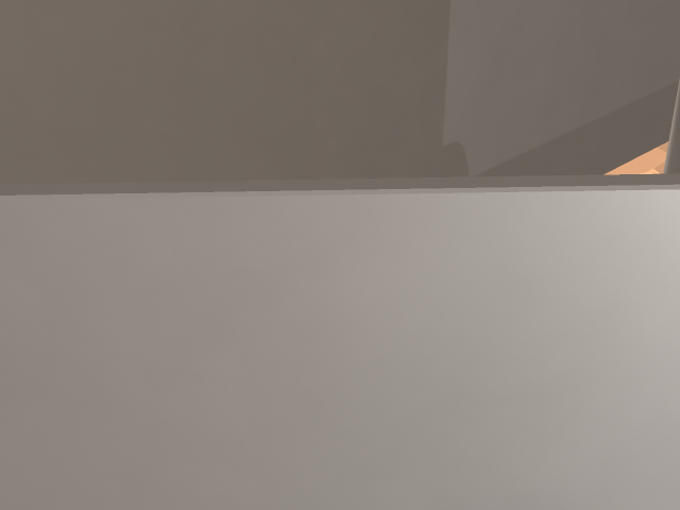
Tell me the distance between the camera and the point at 666,392. [centimeters] Digits only.
=> 33.3
distance from camera to the point at 462,235? [centimeters] Digits only.
=> 29.6
What's the depth of the point at 41,469 in this frame? [centimeters] Digits only.
=> 34.5
